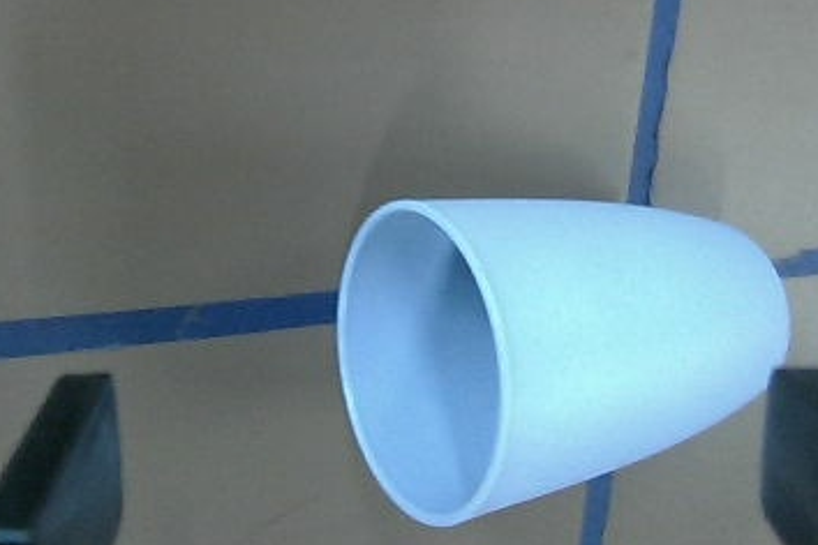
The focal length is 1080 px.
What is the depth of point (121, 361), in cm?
27.9
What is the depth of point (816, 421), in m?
0.129
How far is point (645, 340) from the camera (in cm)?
25.5
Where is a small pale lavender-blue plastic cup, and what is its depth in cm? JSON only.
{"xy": [534, 345], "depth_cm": 23.5}
